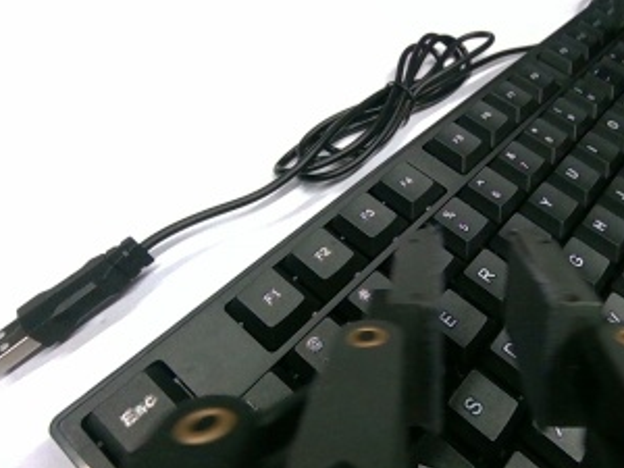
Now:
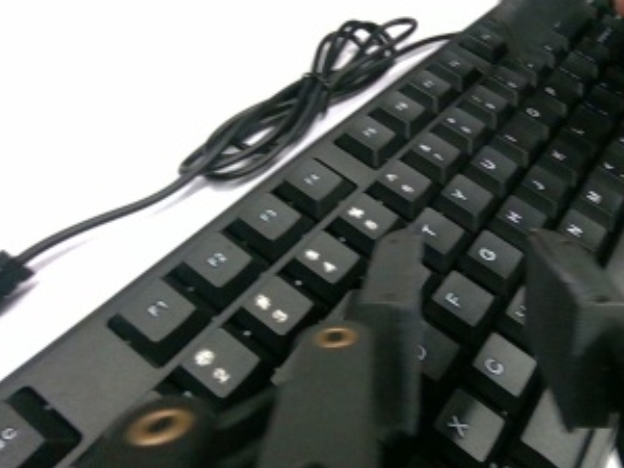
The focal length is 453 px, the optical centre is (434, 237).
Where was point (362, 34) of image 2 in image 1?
[440, 47]
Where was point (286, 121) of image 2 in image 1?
[374, 127]
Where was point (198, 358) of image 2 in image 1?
[309, 345]
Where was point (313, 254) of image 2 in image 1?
hidden
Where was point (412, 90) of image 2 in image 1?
[495, 100]
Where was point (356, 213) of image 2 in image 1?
[449, 215]
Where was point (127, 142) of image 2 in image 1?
[227, 143]
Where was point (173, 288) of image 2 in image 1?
[283, 277]
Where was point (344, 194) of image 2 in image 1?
[435, 197]
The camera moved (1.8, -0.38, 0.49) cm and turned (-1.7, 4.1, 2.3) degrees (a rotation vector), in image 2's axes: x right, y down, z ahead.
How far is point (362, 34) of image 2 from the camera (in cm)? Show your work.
In image 1: (440, 47)
Lens distortion: small
Without the rotation = (440, 47) rotated by (1.7, -4.1, -2.3) degrees = (399, 31)
Parallax in x = 399 - 362 = 37 px
Pixels from centre = 399 - 434 = -35 px
Depth = (focal length × move right - pixels from centre × move ahead) / parallax = (453 × 1.8 - (-35) × 0.49) / 37 = (815.4 - (-17.15)) / 37 = 832.55 / 37 = 22.5 cm
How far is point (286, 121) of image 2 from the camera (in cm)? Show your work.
In image 1: (374, 127)
Lens distortion: small
Without the rotation = (374, 127) rotated by (1.7, -4.1, -2.3) degrees = (335, 114)
Parallax in x = 335 - 286 = 49 px
Pixels from centre = 335 - 434 = -99 px
Depth = (focal length × move right - pixels from centre × move ahead) / parallax = (453 × 1.8 - (-99) × 0.49) / 49 = (815.4 - (-48.51)) / 49 = 863.91 / 49 = 17.6 cm
